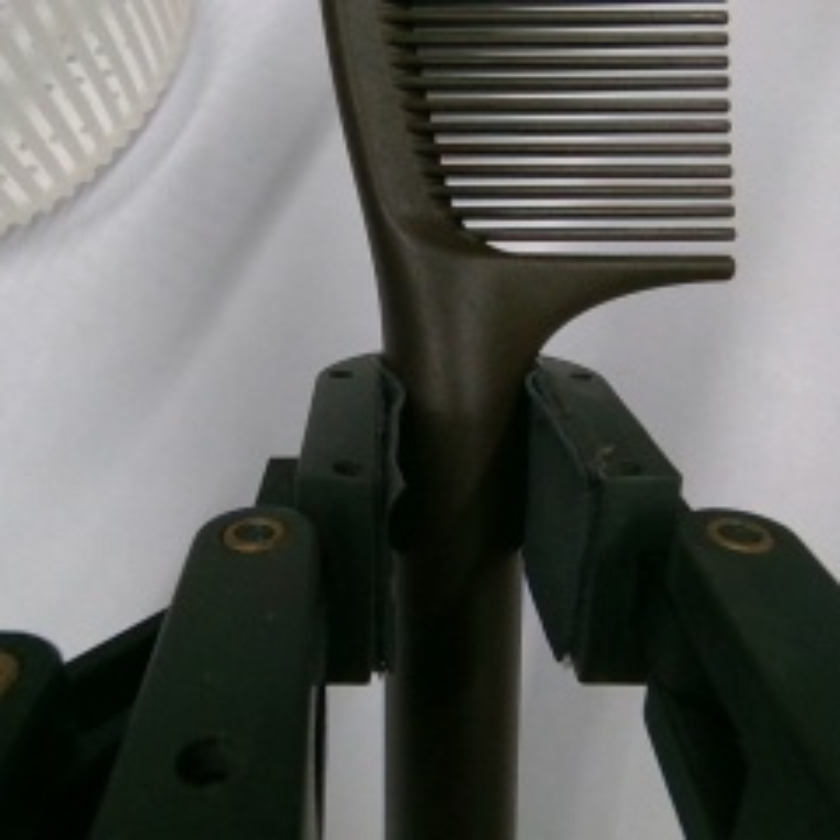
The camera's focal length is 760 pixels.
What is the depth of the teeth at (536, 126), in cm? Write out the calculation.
Actual size ~ 4.2 cm
Endpoints: (414, 126), (729, 126)
Size in pixels = 729 - 414 = 315 px
Depth = focal length * actual size / size in pixels = 760 * 4.2 / 315 = 10.1 cm
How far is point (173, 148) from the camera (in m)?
0.197
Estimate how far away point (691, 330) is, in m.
0.180
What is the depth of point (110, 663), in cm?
6.9
